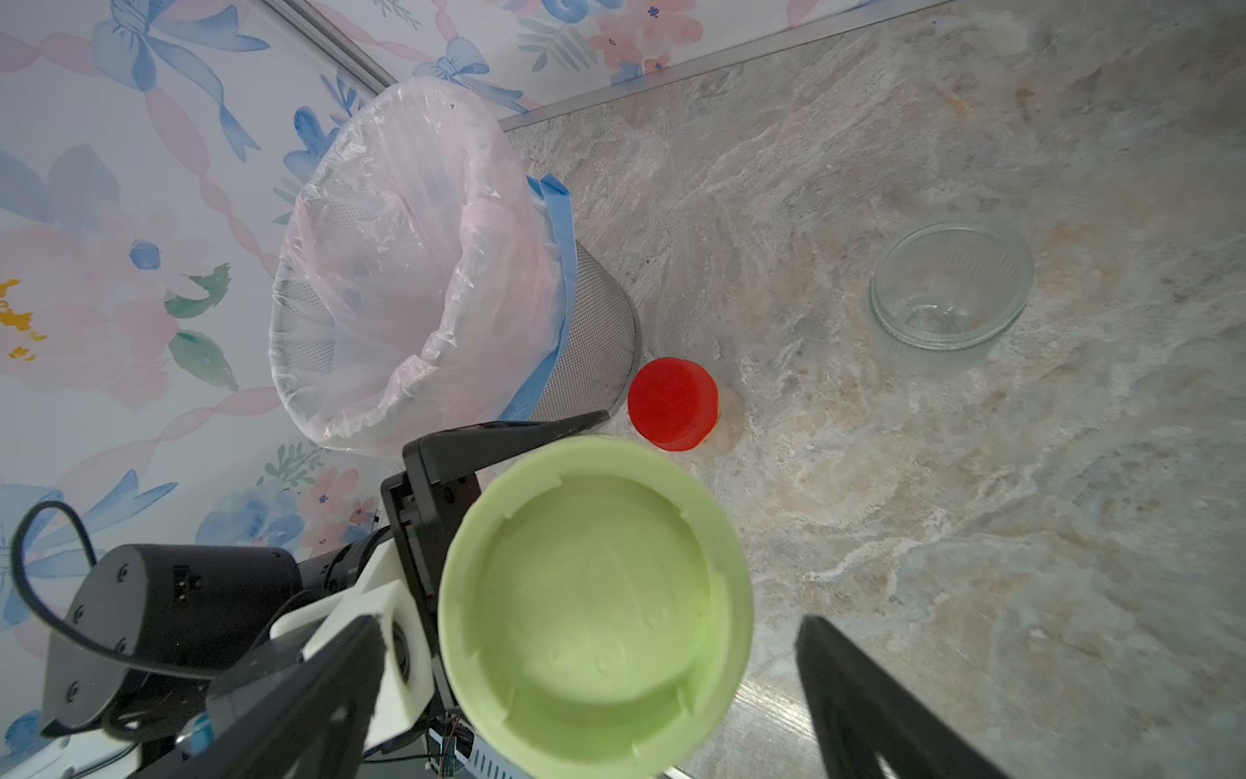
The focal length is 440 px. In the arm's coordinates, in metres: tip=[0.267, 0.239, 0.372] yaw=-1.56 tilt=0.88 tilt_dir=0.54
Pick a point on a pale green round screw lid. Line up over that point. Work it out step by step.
Pale green round screw lid: pixel (598, 606)
Spot straight below the gripper: (632, 624)
Gap right in the image ~ -0.008 m
Gap up in the image ~ 0.003 m
Image right, in the arm's axes = (cos(yaw), sin(yaw)) = (cos(-1.56), sin(-1.56)) = (0.011, -1.000)
Image up, in the arm's axes = (-sin(yaw), cos(yaw)) = (1.000, 0.011)
Move = gap right * image right + gap up * image up = -0.008 * (0.011, -1.000) + 0.003 * (1.000, 0.011) = (0.003, 0.008) m
Target = tip + move = (0.267, 0.239) + (0.003, 0.008) = (0.270, 0.247) m
Length of the move = sqrt(0.003**2 + 0.008**2) = 0.009 m
Lined up before moving (within 0.02 m)? 0.009 < 0.02, so yes
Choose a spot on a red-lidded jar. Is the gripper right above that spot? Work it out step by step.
Red-lidded jar: pixel (672, 402)
Spot straight below the gripper: (632, 624)
Gap right in the image ~ -0.070 m (measured parallel to the ground, though from here the point appears right of the landing spot)
Gap up in the image ~ 0.105 m
Image right, in the arm's axes = (cos(yaw), sin(yaw)) = (cos(-1.56), sin(-1.56)) = (0.011, -1.000)
Image up, in the arm's axes = (-sin(yaw), cos(yaw)) = (1.000, 0.011)
Move = gap right * image right + gap up * image up = -0.070 * (0.011, -1.000) + 0.105 * (1.000, 0.011) = (0.104, 0.071) m
Target = tip + move = (0.267, 0.239) + (0.104, 0.071) = (0.371, 0.310) m
Length of the move = sqrt(0.104**2 + 0.071**2) = 0.126 m
Lined up (within 0.02 m)? 0.126 >= 0.02, so no
